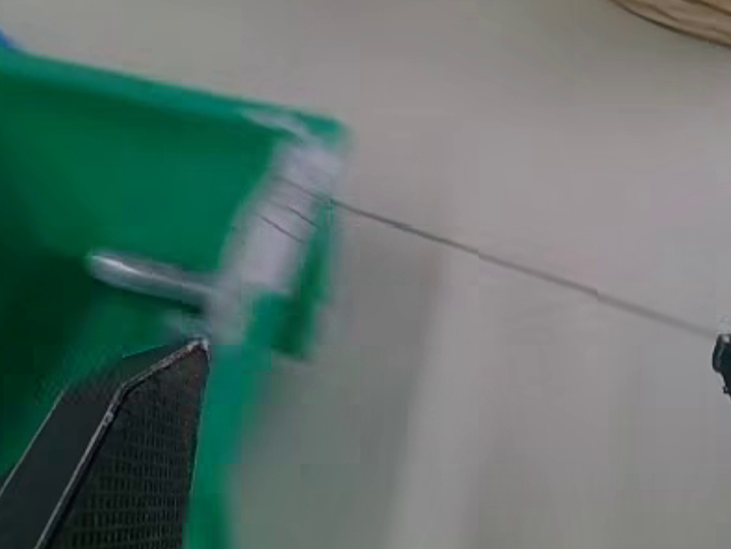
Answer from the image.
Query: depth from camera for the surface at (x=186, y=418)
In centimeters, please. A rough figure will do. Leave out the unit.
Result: 9
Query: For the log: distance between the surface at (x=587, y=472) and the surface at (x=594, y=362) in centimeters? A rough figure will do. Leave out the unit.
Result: 4
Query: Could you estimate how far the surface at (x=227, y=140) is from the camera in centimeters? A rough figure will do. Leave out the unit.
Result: 20
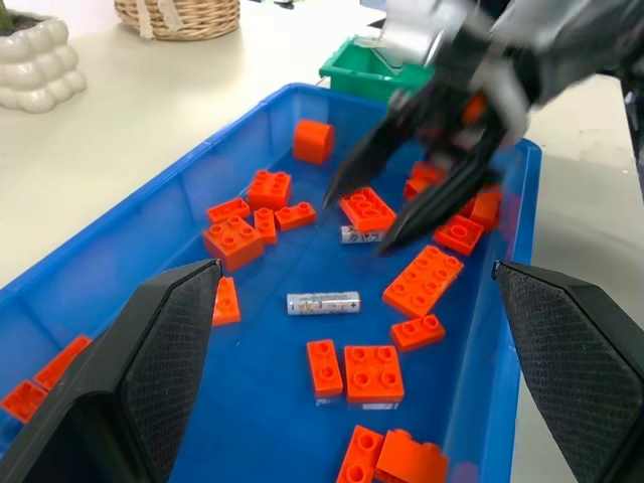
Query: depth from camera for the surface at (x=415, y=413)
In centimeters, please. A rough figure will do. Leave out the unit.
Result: 21
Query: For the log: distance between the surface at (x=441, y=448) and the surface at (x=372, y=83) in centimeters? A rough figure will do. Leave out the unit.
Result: 30
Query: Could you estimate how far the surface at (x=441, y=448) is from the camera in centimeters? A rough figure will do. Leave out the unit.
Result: 19
